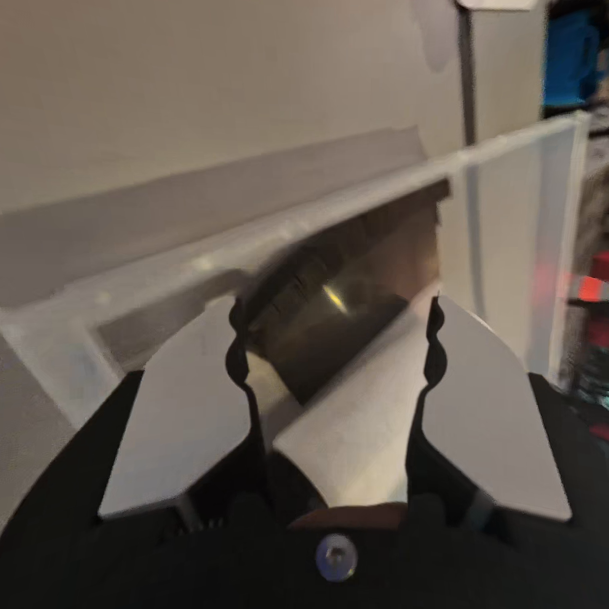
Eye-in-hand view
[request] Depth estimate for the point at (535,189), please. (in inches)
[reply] 16.5
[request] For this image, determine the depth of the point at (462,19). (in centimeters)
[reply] 26.8
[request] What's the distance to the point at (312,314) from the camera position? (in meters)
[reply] 0.222
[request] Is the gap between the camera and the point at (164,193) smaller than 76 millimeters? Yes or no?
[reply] no
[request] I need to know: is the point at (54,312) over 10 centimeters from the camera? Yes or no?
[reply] yes
